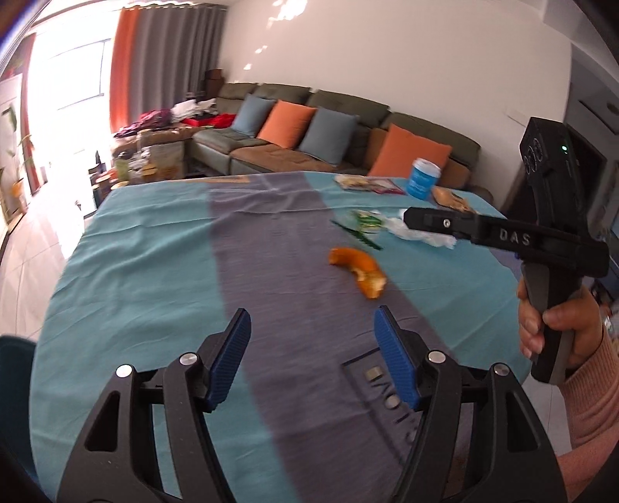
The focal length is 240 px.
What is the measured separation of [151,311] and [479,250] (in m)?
0.46

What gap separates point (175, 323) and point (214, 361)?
11.0 centimetres

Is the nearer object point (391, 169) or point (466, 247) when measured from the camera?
point (466, 247)

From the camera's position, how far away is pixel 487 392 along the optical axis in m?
0.06

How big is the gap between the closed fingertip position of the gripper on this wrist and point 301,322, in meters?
0.06

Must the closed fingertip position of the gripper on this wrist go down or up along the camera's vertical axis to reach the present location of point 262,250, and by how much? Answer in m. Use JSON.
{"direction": "up", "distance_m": 0.034}

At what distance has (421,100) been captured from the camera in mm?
1373

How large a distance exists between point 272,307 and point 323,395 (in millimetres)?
83

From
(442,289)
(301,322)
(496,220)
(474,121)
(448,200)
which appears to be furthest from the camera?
(474,121)

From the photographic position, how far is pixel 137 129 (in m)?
1.74

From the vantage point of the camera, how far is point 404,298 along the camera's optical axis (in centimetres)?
22.7

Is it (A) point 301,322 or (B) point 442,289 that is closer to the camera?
(A) point 301,322

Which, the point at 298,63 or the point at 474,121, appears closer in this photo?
the point at 474,121

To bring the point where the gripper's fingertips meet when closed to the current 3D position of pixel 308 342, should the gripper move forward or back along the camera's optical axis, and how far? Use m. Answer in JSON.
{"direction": "forward", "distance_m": 0.040}

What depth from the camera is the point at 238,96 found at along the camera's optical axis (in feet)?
7.23

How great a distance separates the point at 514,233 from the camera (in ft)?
0.32

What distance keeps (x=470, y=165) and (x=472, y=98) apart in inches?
21.02

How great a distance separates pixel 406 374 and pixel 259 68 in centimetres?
320.2

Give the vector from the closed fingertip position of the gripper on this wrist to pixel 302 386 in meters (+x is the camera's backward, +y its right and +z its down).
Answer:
(-0.011, -0.007, 0.057)

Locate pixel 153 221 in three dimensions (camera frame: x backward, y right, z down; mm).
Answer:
(-242, -195, -34)

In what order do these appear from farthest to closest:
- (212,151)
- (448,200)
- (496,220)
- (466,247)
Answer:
(212,151) > (448,200) > (466,247) > (496,220)

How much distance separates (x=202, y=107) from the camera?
2.29m

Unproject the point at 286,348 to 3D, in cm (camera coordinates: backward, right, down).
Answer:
(-16.3, -2.0, 7.2)

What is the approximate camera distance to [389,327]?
9.5 cm

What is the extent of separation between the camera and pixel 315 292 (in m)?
0.21

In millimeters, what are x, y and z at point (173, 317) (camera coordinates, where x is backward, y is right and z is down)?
(-159, -110, 54)

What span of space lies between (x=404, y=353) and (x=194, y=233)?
0.776ft
